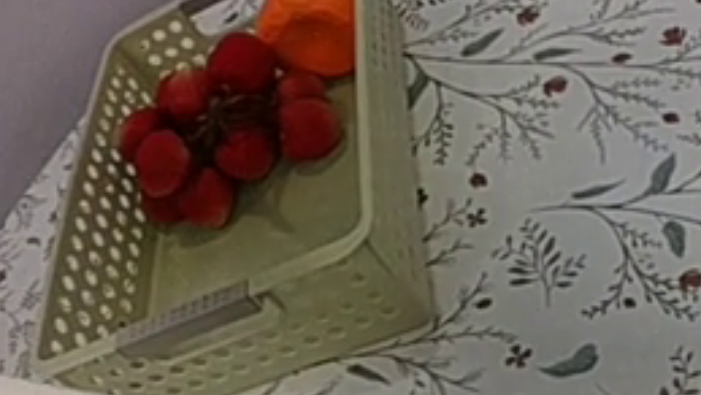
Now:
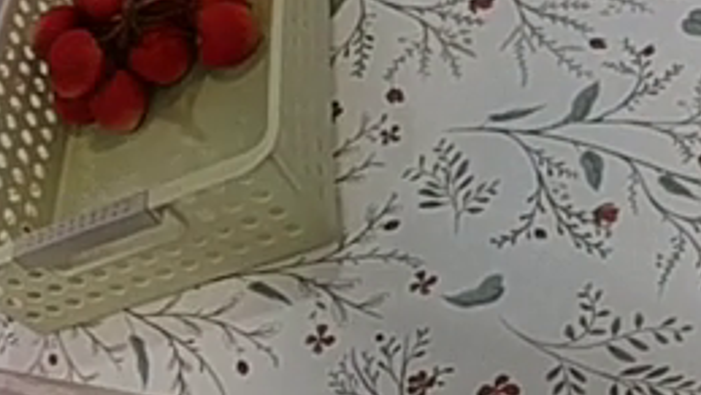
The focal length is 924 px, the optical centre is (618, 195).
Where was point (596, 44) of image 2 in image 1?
[670, 118]
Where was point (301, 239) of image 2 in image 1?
[397, 321]
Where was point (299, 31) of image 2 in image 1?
[382, 119]
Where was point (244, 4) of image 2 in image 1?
[325, 99]
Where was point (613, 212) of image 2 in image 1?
[698, 277]
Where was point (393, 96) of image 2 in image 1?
[477, 180]
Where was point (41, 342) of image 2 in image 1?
out of view
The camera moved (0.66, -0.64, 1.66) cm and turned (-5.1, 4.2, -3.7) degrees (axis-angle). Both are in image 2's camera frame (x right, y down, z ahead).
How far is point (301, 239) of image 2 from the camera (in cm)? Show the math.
Same point in image 1: (397, 321)
Lens distortion: too large to triangulate
Depth ≈ 41.8 cm
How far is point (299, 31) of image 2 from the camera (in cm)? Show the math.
Same point in image 1: (382, 119)
Lens distortion: too large to triangulate
Depth ≈ 44.8 cm
